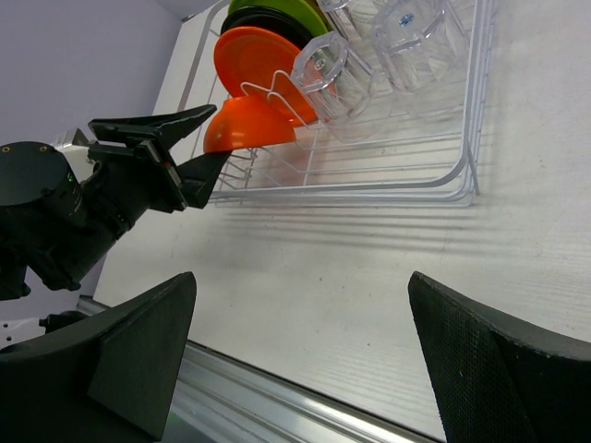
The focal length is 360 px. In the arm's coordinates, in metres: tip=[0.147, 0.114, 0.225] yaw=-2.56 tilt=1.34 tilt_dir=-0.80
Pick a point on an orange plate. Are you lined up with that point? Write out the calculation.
Orange plate: at (249, 53)
Where the gripper would land if lowered straight down: (459, 324)
Offset right in the picture ≈ -0.151 m
Offset up in the picture ≈ 0.311 m
Picture right, in the arm's axes = (cos(yaw), sin(yaw)) = (cos(-2.56), sin(-2.56)) = (-0.836, -0.549)
Picture up, in the arm's axes = (-sin(yaw), cos(yaw)) = (0.549, -0.836)
Move = offset right × picture right + offset up × picture up = -0.151 × (-0.836, -0.549) + 0.311 × (0.549, -0.836) = (0.297, -0.177) m
New position = tip + move = (0.147, 0.114) + (0.297, -0.177) = (0.444, -0.063) m
Length of the move = √(0.297² + (-0.177)²) = 0.346 m
Lined up (within 0.02 m)? 0.346 ≥ 0.02, so no
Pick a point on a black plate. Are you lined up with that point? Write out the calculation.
Black plate: at (265, 17)
Where the gripper would land if lowered straight down: (459, 324)
Offset right in the picture ≈ -0.112 m
Offset up in the picture ≈ 0.324 m
Picture right, in the arm's axes = (cos(yaw), sin(yaw)) = (cos(-2.56), sin(-2.56)) = (-0.836, -0.549)
Picture up, in the arm's axes = (-sin(yaw), cos(yaw)) = (0.549, -0.836)
Move = offset right × picture right + offset up × picture up = -0.112 × (-0.836, -0.549) + 0.324 × (0.549, -0.836) = (0.272, -0.209) m
New position = tip + move = (0.147, 0.114) + (0.272, -0.209) = (0.419, -0.095) m
Length of the move = √(0.272² + (-0.209)²) = 0.343 m
Lined up (within 0.02 m)? 0.343 ≥ 0.02, so no
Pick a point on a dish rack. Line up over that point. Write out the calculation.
Dish rack: at (419, 161)
Where the gripper would land if lowered straight down: (459, 324)
Offset right in the picture ≈ -0.012 m
Offset up in the picture ≈ 0.164 m
Picture right, in the arm's axes = (cos(yaw), sin(yaw)) = (cos(-2.56), sin(-2.56)) = (-0.836, -0.549)
Picture up, in the arm's axes = (-sin(yaw), cos(yaw)) = (0.549, -0.836)
Move = offset right × picture right + offset up × picture up = -0.012 × (-0.836, -0.549) + 0.164 × (0.549, -0.836) = (0.100, -0.131) m
New position = tip + move = (0.147, 0.114) + (0.100, -0.131) = (0.247, -0.017) m
Length of the move = √(0.100² + (-0.131)²) = 0.165 m
Lined up before the move (within 0.02 m)? 0.165 ≥ 0.02, so no
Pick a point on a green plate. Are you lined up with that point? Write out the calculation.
Green plate: at (307, 14)
Where the gripper would land if lowered straight down: (459, 324)
Offset right in the picture ≈ -0.075 m
Offset up in the picture ≈ 0.328 m
Picture right, in the arm's axes = (cos(yaw), sin(yaw)) = (cos(-2.56), sin(-2.56)) = (-0.836, -0.549)
Picture up, in the arm's axes = (-sin(yaw), cos(yaw)) = (0.549, -0.836)
Move = offset right × picture right + offset up × picture up = -0.075 × (-0.836, -0.549) + 0.328 × (0.549, -0.836) = (0.243, -0.233) m
New position = tip + move = (0.147, 0.114) + (0.243, -0.233) = (0.390, -0.119) m
Length of the move = √(0.243² + (-0.233)²) = 0.337 m
Lined up (within 0.02 m)? 0.337 ≥ 0.02, so no
